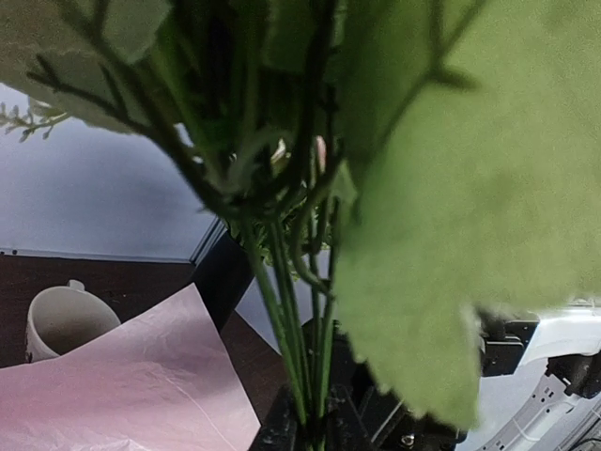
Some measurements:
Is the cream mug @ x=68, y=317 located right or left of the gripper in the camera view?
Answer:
left
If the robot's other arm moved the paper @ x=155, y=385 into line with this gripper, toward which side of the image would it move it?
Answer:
right
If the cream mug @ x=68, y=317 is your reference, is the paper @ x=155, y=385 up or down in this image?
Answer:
down
